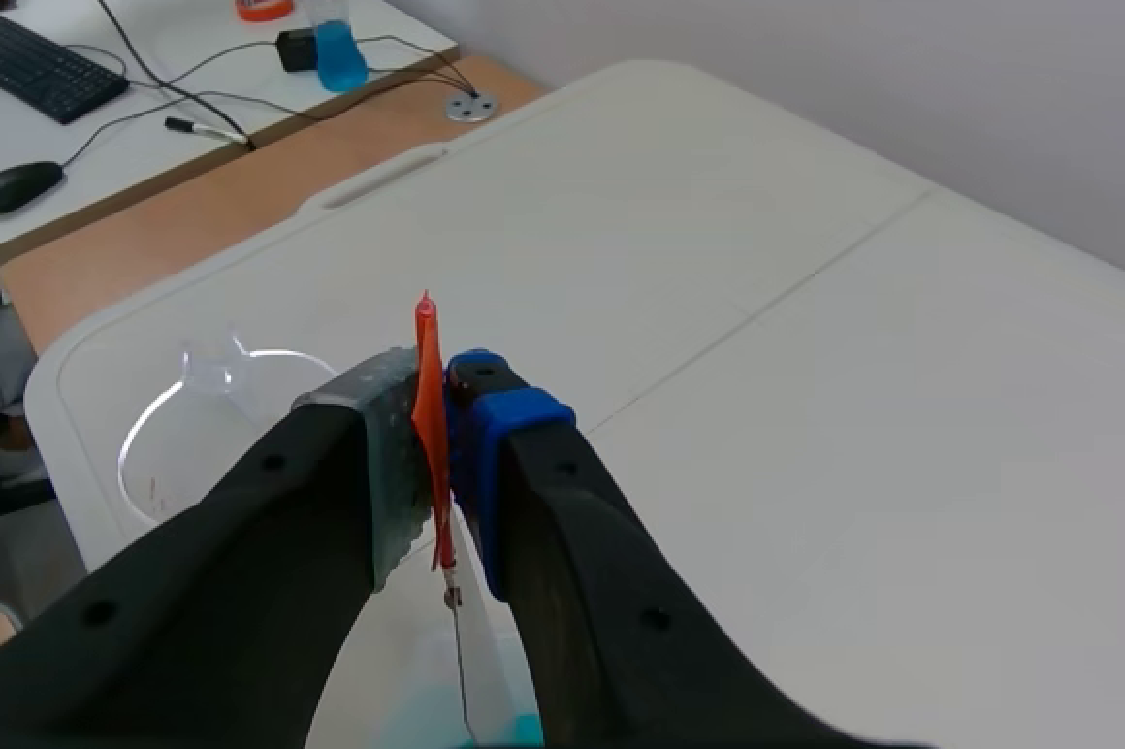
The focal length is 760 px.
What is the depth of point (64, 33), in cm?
121.4
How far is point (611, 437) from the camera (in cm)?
39.7
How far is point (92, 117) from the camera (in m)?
1.04
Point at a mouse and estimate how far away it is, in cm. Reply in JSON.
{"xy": [14, 187], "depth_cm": 91.2}
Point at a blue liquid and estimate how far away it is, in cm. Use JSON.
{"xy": [342, 66], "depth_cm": 102.7}
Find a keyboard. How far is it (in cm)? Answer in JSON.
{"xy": [20, 61], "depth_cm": 113.8}
